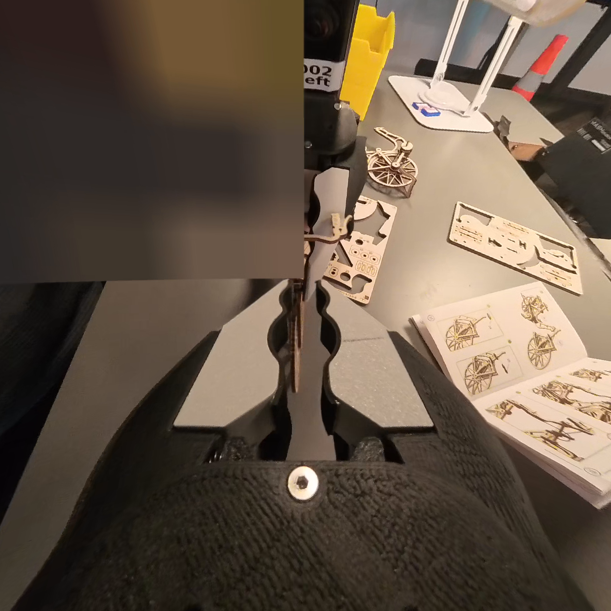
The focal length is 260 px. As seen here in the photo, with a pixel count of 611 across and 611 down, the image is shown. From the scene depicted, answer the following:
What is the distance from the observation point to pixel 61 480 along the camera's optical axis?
162mm

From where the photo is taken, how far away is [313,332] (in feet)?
0.778

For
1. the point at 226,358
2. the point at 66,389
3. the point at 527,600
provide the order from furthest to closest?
the point at 66,389, the point at 226,358, the point at 527,600

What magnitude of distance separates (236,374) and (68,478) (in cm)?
17.8

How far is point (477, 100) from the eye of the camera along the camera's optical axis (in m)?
0.485

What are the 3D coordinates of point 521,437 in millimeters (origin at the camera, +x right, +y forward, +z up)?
(150, 178, -92)

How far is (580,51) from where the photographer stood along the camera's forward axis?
1215mm

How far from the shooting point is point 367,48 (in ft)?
1.220

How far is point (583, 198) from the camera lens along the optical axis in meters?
0.445

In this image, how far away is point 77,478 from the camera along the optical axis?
16.3cm

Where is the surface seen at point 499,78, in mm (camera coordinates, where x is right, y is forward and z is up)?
(966, 1274, 1127)

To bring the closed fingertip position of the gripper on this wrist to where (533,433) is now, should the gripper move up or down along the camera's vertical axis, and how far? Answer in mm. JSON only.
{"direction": "down", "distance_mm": 103}

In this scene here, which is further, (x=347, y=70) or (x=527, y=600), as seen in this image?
(x=347, y=70)

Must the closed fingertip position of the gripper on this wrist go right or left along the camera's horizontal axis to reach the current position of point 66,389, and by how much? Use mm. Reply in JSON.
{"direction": "left", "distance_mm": 174}

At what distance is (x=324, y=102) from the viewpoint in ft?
0.645

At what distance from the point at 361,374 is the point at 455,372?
19.1 centimetres

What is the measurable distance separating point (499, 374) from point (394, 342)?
0.210 meters

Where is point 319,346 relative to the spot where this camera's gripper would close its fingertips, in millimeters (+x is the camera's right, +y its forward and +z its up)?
(13, 78, -51)

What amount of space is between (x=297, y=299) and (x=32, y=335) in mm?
247

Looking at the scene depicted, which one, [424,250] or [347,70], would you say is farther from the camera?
[347,70]

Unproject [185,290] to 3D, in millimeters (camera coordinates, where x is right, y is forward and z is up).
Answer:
(-114, 242, 15)

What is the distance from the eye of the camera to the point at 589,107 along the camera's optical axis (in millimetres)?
1399

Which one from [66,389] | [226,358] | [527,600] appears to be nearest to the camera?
[527,600]

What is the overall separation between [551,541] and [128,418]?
0.917 feet

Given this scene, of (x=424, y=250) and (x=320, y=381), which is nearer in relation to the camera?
(x=320, y=381)

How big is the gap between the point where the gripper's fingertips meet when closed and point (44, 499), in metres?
0.206

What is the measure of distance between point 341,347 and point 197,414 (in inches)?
1.88
